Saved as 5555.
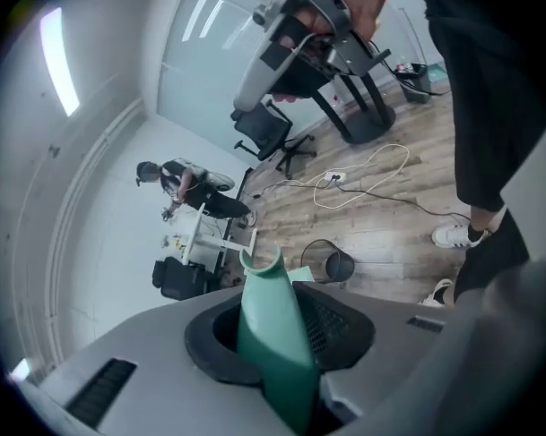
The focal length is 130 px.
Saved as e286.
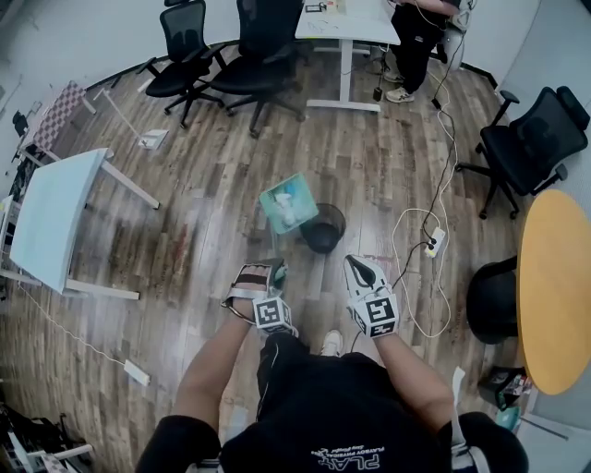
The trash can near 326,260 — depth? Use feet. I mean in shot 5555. 2.8
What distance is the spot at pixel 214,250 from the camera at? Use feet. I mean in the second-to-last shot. 7.8
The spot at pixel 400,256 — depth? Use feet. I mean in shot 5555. 1.7
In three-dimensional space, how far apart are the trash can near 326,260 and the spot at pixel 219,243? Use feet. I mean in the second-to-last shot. 3.5
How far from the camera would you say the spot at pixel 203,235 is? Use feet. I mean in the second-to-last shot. 4.2
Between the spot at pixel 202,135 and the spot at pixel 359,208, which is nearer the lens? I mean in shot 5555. spot at pixel 359,208
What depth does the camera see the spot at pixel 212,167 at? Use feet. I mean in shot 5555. 8.0
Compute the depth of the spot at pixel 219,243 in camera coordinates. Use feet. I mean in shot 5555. 4.5
